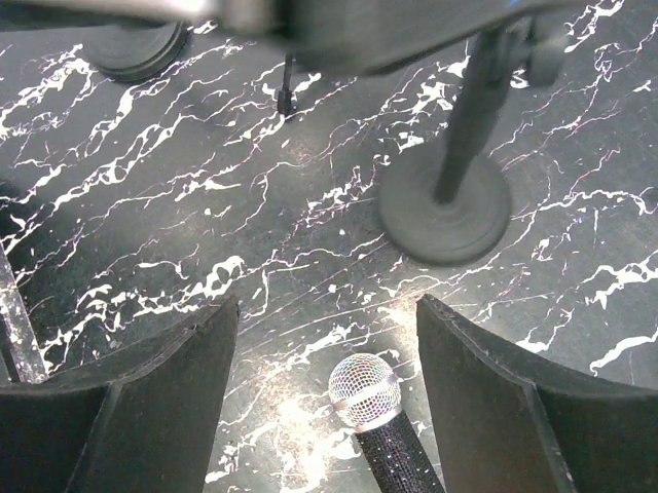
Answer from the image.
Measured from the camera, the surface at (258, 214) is 36.2 cm away.
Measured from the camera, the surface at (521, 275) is 31.6 cm away.
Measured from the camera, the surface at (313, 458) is 30.7 cm away.
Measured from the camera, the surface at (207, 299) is 35.0 cm away.
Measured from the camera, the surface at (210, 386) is 11.7 cm away.
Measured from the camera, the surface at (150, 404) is 7.8 cm away.
